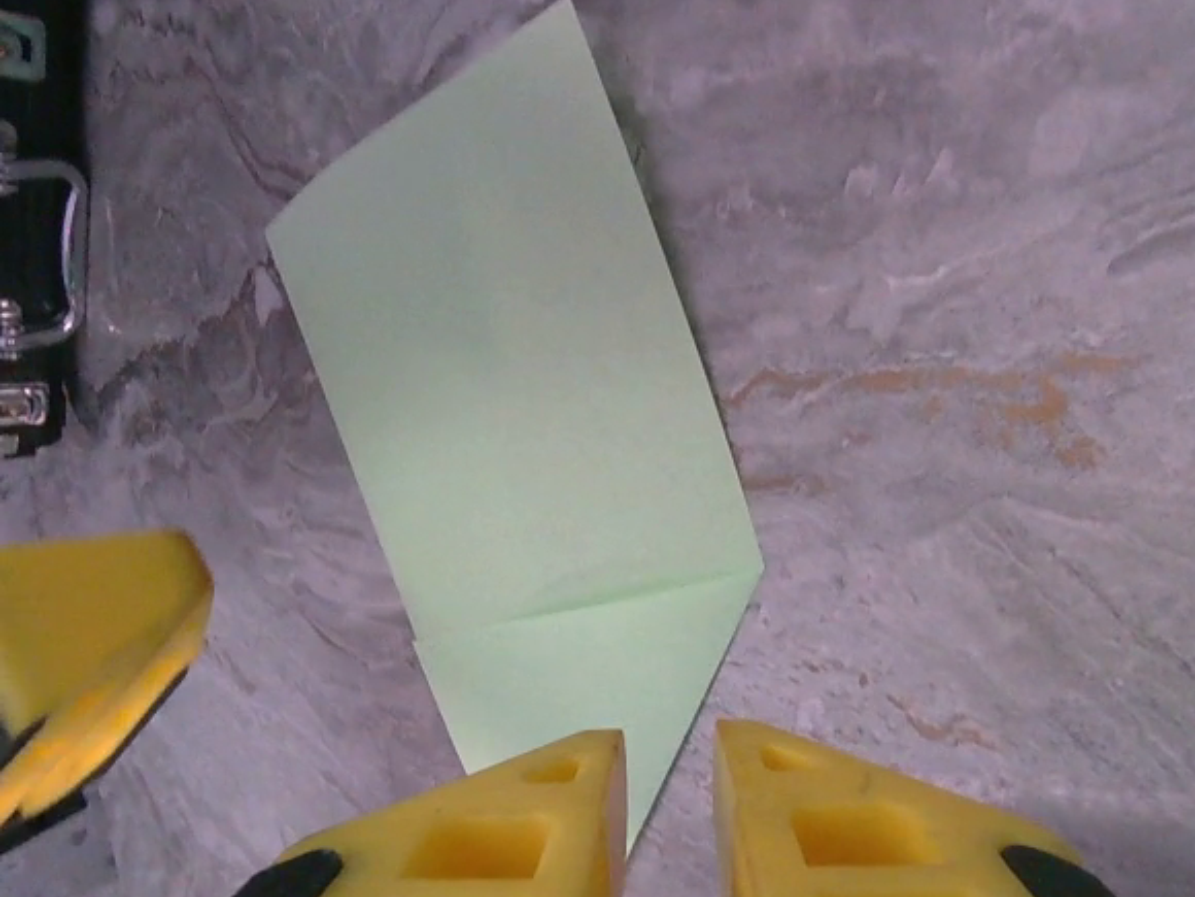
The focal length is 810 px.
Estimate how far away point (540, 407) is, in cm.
16.7
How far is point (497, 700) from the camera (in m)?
0.198
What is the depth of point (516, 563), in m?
0.183
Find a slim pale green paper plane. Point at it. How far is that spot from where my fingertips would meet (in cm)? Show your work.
Where the fingertips would meet: at (671, 763), depth ~ 9.3 cm
Slim pale green paper plane: at (474, 267), depth ~ 17.4 cm
Ahead = object depth - fingertip depth = 17.4 - 9.3 = 8.1 cm
Right of the fingertips ~ -4.2 cm
Down from the fingertips ~ -7.7 cm
Total distance = sqrt(ahead**2 + right**2 + down**2) = sqrt(8.1**2 + (-4.2)**2 + (-7.7)**2) = 11.9 cm
